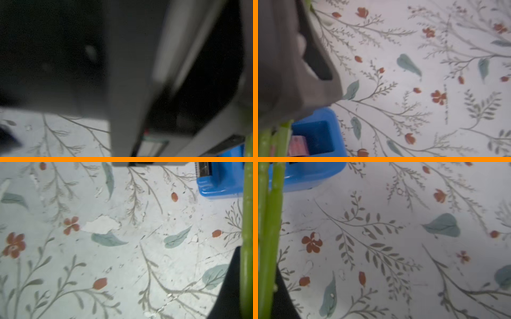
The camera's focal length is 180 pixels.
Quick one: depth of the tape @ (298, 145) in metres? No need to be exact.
approx. 0.13 m
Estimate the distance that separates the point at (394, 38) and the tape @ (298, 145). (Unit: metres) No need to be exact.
approx. 0.20 m
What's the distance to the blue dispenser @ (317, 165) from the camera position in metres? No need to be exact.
approx. 0.12 m
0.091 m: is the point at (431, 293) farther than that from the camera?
yes
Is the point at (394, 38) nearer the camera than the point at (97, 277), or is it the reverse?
the point at (97, 277)
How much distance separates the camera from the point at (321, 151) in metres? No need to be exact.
approx. 0.14 m
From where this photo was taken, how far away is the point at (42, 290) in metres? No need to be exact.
approx. 0.15 m
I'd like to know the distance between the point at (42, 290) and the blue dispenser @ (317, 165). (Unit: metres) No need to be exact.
approx. 0.24 m
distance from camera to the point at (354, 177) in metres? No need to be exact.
approx. 0.17 m
